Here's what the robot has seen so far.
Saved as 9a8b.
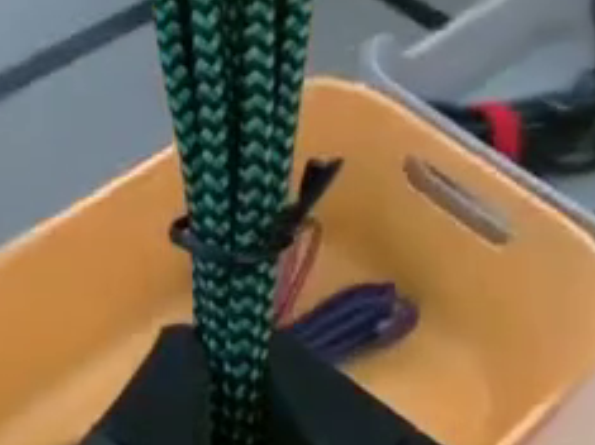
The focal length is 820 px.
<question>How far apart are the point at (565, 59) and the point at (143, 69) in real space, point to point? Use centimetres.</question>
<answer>roughly 137.6 cm</answer>
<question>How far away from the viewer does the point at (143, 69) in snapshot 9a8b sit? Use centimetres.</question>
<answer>roughly 172.1 cm</answer>
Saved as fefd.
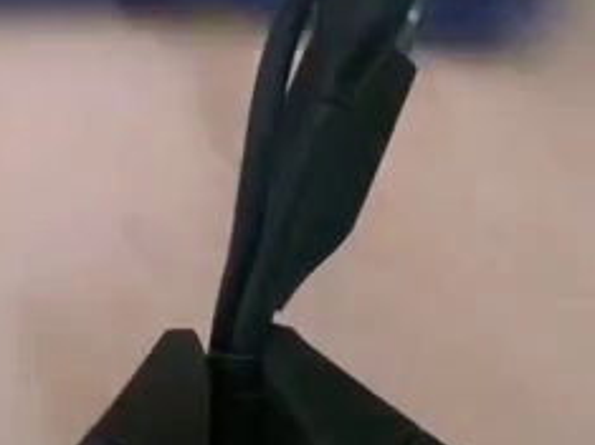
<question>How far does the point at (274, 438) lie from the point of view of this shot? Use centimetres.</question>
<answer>roughly 8.7 cm</answer>
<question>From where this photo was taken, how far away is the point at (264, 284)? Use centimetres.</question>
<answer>roughly 10.0 cm</answer>
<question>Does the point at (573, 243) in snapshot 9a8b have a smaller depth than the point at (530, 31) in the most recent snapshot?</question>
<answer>no</answer>
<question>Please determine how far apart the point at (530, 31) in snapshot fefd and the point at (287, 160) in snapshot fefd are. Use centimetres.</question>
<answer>roughly 11.4 cm</answer>
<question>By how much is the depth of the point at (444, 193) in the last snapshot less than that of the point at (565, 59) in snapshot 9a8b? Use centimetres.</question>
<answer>26.5 cm</answer>
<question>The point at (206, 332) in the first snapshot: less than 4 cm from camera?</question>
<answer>no</answer>
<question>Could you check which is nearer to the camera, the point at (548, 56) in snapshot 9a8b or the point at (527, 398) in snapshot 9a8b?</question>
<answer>the point at (527, 398) in snapshot 9a8b</answer>
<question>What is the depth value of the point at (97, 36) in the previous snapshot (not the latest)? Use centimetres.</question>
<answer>roughly 176.7 cm</answer>
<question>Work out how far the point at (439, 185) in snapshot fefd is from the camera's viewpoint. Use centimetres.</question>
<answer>roughly 18.4 cm</answer>
